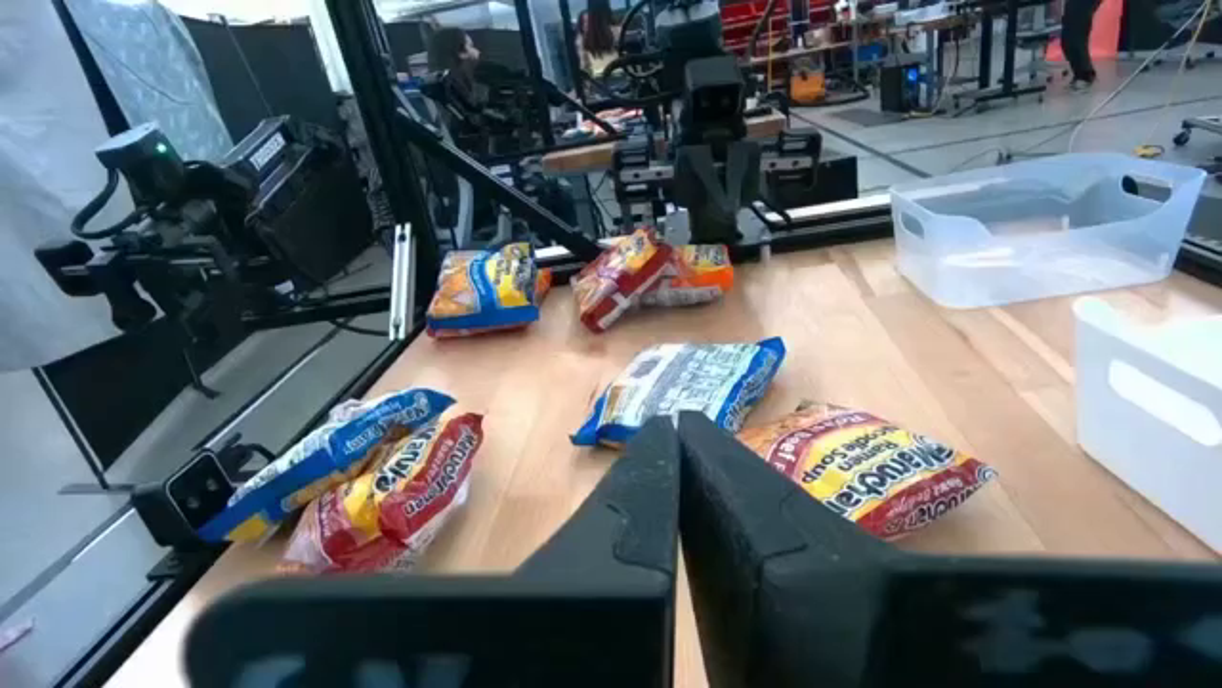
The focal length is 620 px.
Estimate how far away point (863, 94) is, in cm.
453.3
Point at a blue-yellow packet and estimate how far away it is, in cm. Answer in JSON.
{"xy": [333, 451], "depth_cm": 37.4}
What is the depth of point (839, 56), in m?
4.416
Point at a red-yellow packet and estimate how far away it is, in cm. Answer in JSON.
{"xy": [613, 279], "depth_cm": 59.7}
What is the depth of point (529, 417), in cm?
47.8
